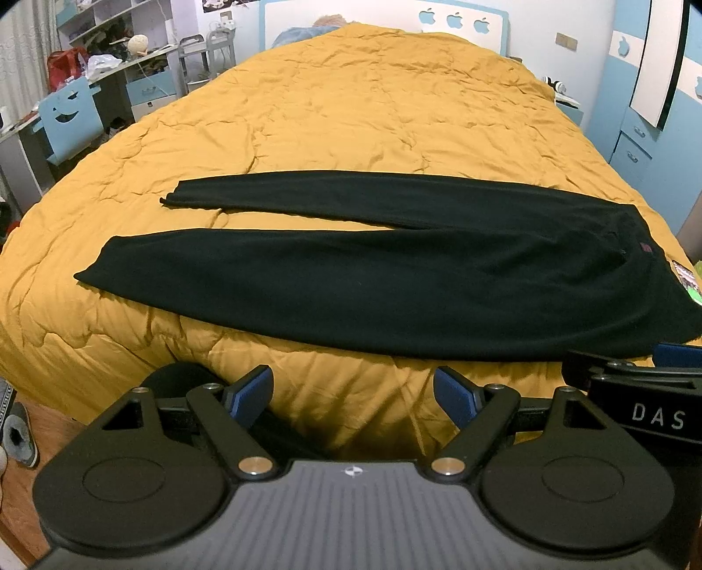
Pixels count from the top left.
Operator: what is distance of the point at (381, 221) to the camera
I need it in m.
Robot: 0.452 meters
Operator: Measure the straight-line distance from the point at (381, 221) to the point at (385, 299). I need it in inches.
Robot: 5.9 inches
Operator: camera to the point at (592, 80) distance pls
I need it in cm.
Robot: 151.8 centimeters
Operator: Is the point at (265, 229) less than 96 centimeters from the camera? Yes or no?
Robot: yes
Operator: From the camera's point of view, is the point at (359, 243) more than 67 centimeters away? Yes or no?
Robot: no
